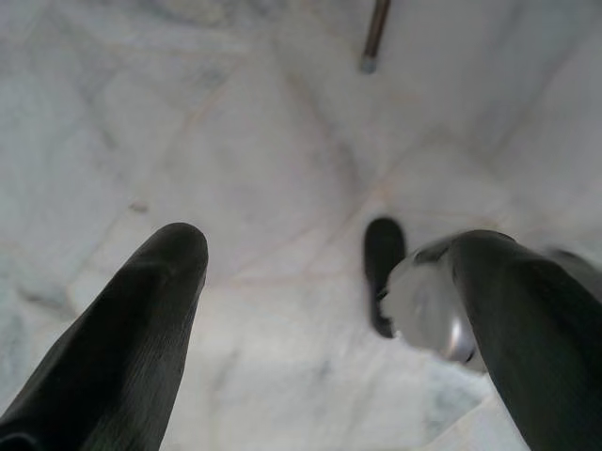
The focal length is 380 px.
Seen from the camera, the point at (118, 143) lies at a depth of 0.63 meters.
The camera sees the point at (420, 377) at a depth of 0.62 meters.
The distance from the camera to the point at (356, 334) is 0.62 meters.
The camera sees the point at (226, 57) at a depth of 0.61 meters.
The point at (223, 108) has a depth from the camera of 0.61 meters.
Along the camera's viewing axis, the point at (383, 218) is 0.61 meters out.
